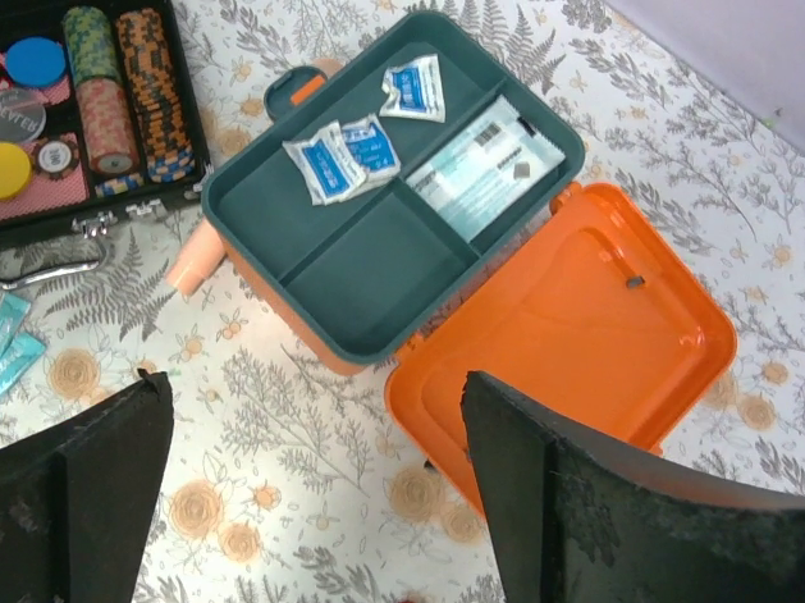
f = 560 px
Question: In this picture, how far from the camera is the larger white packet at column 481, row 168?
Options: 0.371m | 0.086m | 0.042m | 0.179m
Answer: 0.371m

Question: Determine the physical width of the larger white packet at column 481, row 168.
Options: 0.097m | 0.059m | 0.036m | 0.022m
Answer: 0.059m

